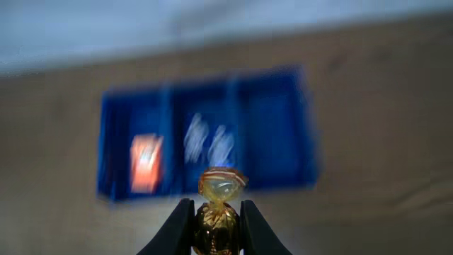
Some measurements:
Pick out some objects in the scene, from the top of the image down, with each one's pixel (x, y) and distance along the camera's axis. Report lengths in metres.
1. blue compartment tray: [259, 125], 0.396 m
2. orange wrapped candy: [146, 150], 0.361 m

